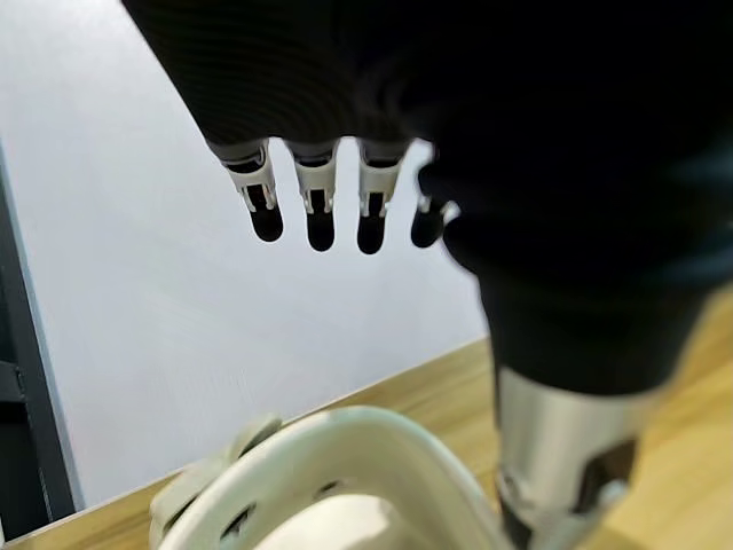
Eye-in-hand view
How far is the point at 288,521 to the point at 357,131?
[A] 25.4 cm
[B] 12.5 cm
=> [B] 12.5 cm
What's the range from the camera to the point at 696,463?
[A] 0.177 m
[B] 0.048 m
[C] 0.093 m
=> [A] 0.177 m
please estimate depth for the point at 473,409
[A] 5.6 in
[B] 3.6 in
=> [A] 5.6 in
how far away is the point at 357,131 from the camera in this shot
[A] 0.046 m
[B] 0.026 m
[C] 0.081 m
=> [C] 0.081 m
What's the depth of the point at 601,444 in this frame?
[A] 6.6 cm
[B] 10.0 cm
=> [A] 6.6 cm
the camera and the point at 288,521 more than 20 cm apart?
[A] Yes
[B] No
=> [B] No
